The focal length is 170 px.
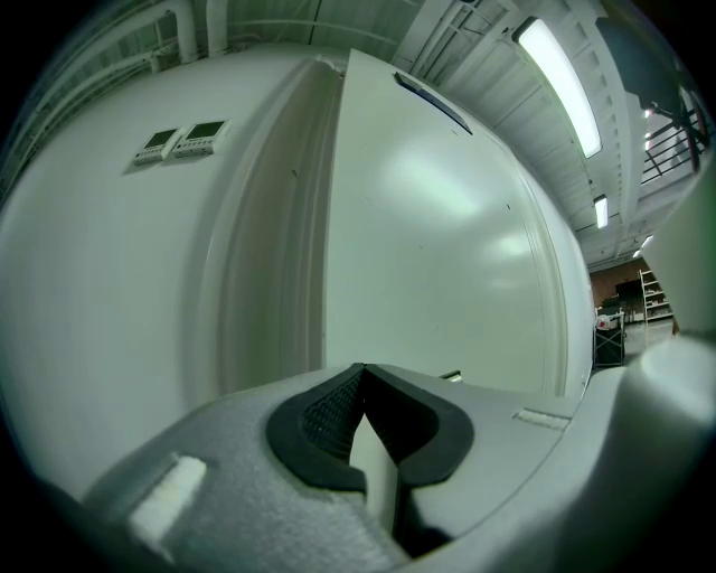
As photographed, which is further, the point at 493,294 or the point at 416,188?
the point at 493,294

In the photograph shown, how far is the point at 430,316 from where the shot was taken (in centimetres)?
13.6

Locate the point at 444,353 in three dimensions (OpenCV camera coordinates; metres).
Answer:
(0.078, 0.065, 0.137)

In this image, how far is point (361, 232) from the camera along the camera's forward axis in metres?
0.12

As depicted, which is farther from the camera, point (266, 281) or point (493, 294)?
point (493, 294)

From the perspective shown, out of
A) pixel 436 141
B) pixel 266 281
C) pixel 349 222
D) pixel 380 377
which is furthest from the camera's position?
pixel 436 141

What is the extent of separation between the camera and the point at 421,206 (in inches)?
6.34

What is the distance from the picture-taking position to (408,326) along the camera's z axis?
127 millimetres

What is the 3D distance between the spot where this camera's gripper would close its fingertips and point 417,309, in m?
0.06

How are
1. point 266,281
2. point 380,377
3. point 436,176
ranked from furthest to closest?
point 436,176, point 266,281, point 380,377

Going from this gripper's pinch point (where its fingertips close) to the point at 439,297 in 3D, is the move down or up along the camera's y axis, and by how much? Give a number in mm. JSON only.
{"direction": "up", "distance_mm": 39}

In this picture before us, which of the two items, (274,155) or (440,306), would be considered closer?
(440,306)

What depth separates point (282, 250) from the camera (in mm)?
177

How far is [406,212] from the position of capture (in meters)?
0.15

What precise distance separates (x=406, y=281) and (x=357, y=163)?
117 mm

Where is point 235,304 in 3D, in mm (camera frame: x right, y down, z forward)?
(-128, 24, 150)

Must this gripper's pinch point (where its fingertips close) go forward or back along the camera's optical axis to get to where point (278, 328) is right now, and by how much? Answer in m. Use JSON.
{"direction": "forward", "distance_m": 0.046}

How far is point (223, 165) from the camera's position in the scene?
173 millimetres

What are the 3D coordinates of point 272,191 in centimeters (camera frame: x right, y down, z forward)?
(-11.1, -11.5, 18.7)

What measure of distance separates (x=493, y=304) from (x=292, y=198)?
0.30 metres

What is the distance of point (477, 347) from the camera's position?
0.16 m

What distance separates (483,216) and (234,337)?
378mm

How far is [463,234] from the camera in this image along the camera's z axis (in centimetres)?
18.5

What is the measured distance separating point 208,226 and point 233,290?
0.09 meters

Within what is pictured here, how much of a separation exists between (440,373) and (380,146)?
243mm

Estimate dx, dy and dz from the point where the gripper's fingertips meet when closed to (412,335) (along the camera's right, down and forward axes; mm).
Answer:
(34, -11, 17)

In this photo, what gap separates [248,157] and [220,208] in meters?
0.10
